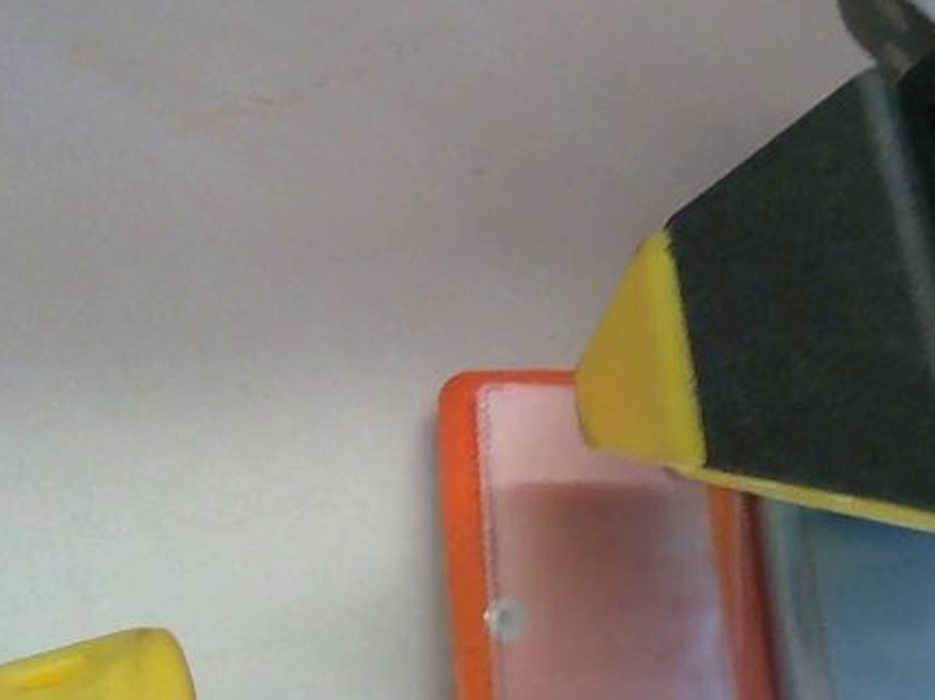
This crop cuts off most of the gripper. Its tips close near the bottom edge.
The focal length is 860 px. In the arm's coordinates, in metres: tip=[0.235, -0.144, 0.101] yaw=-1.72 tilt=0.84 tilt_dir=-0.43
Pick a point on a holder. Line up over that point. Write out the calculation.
Holder: pixel (465, 640)
Going straight down, the gripper lands at: (481, 668)
Error right in the image ≈ -0.003 m
Error up in the image ≈ 0.006 m
Image right, in the arm's axes = (cos(yaw), sin(yaw)) = (cos(-1.72), sin(-1.72)) = (-0.149, -0.989)
Image up, in the arm's axes = (-sin(yaw), cos(yaw)) = (0.989, -0.149)
Move = error right × image right + error up × image up = -0.003 × (-0.149, -0.989) + 0.006 × (0.989, -0.149) = (0.006, 0.002) m
New position = tip + move = (0.235, -0.144) + (0.006, 0.002) = (0.241, -0.142) m
Length of the move = √(0.006² + 0.002²) = 0.006 m
Lined up to begin with (within 0.02 m)? 0.006 < 0.02, so yes
